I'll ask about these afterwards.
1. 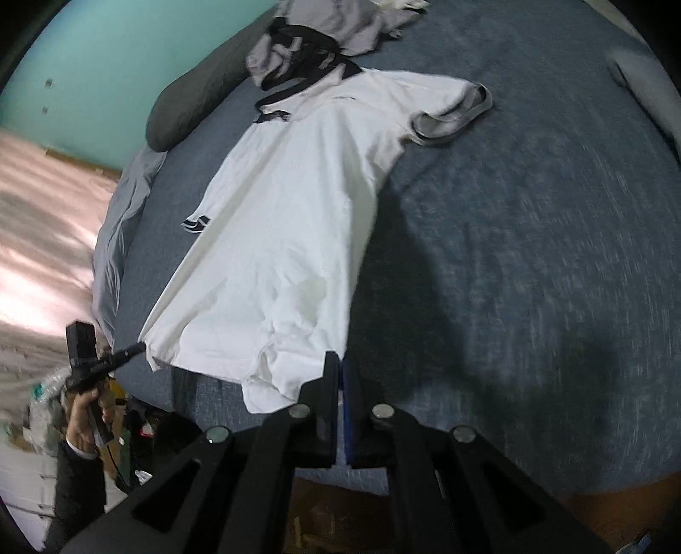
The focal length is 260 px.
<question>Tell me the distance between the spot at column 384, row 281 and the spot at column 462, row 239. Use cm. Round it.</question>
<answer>9cm</answer>
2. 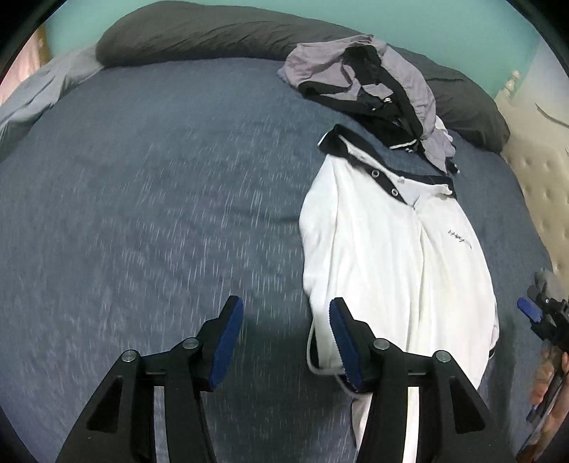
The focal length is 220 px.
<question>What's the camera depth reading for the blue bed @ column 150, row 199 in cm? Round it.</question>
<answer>22cm</answer>
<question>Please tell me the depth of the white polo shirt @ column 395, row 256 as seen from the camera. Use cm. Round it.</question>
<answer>23cm</answer>
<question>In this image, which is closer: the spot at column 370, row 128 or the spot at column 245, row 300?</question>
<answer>The spot at column 245, row 300</answer>
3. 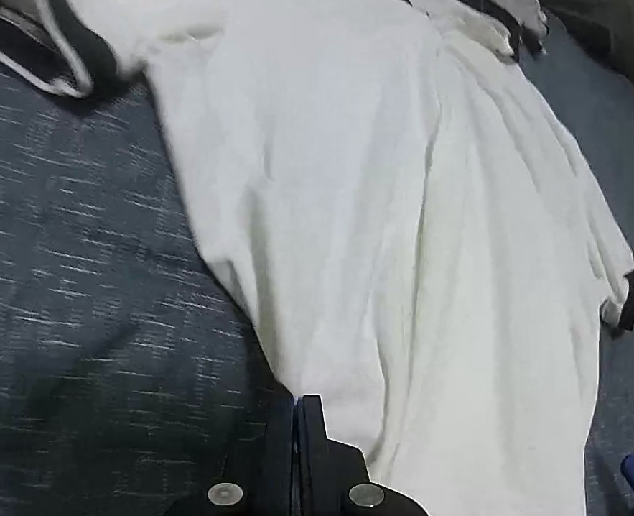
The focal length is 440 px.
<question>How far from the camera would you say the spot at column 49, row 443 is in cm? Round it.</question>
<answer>10cm</answer>
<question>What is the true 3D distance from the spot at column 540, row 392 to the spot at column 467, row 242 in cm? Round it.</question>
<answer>9cm</answer>
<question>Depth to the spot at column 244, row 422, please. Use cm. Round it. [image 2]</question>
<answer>14cm</answer>
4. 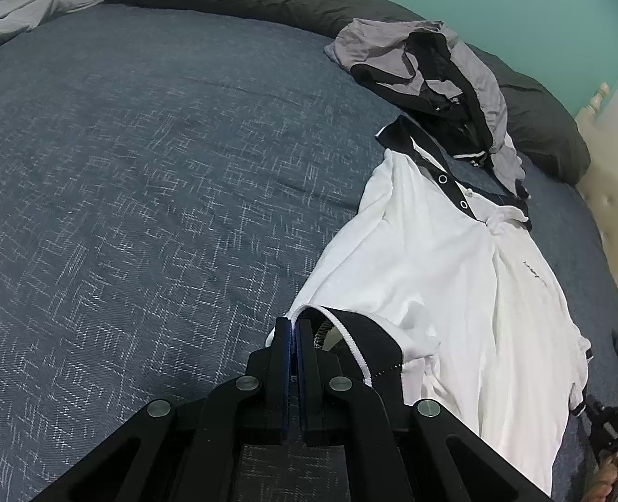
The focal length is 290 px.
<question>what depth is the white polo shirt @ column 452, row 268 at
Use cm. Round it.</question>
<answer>23cm</answer>
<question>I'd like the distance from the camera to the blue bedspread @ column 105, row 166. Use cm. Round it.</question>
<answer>17cm</answer>
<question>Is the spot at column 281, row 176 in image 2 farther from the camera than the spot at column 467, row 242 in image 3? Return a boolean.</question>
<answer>True</answer>
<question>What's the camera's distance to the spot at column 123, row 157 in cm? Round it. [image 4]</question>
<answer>19cm</answer>
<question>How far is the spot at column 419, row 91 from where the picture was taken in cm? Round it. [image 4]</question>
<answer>47cm</answer>
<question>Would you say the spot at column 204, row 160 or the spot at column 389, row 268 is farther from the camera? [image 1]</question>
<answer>The spot at column 204, row 160</answer>
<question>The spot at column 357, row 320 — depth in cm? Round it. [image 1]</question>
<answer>27cm</answer>
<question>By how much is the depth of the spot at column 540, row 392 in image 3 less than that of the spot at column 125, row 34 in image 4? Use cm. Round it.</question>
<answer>13cm</answer>
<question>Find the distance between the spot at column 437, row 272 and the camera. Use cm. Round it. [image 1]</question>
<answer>24cm</answer>
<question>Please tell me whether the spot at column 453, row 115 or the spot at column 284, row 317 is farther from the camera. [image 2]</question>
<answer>The spot at column 453, row 115</answer>
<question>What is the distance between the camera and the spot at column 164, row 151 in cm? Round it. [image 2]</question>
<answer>26cm</answer>
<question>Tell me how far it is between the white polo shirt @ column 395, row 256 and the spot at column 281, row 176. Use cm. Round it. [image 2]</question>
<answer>17cm</answer>
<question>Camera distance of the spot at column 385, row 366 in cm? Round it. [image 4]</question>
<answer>11cm</answer>
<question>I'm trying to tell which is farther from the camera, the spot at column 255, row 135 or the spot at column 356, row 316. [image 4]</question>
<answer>The spot at column 255, row 135</answer>
